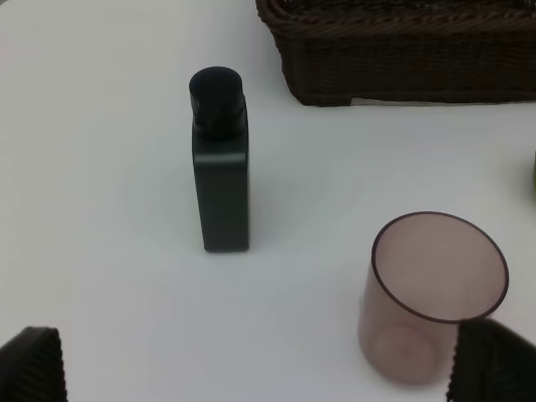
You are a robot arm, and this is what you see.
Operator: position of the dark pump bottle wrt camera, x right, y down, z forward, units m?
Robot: (-0.013, -0.034, 0.351)
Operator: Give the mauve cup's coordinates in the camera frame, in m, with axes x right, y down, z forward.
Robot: (0.113, 0.044, 0.350)
